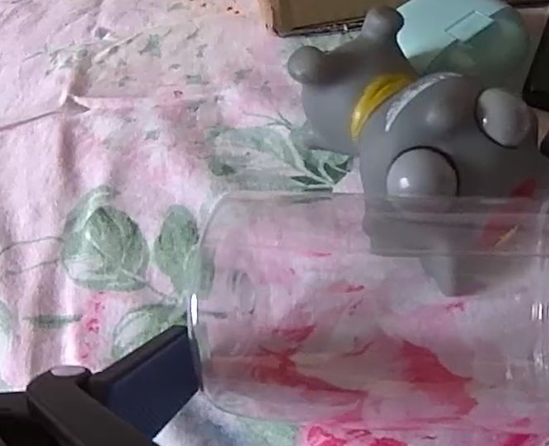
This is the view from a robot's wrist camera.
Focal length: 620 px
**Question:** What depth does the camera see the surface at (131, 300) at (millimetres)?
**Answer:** 176 mm

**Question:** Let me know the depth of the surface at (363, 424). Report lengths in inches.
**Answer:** 4.9 in

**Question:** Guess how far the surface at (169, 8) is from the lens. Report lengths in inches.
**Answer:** 10.4 in

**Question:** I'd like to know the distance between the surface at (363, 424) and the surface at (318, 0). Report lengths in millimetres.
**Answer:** 160 mm

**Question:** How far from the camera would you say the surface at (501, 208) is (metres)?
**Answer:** 0.123 m

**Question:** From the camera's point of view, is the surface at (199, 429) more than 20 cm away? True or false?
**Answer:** False

